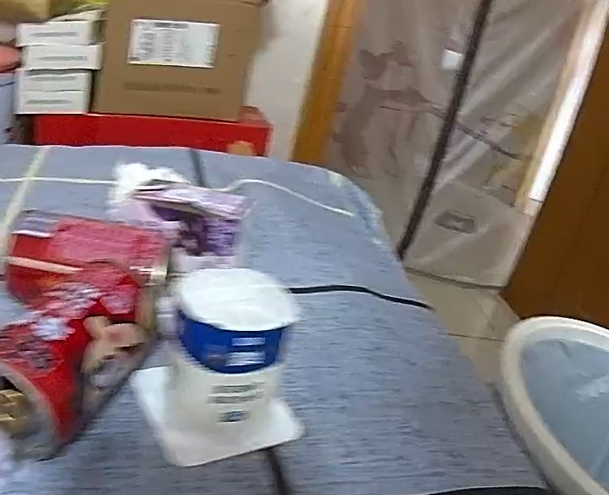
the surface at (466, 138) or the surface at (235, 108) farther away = The surface at (466, 138).
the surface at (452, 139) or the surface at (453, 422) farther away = The surface at (452, 139).
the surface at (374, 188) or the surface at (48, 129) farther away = The surface at (374, 188).
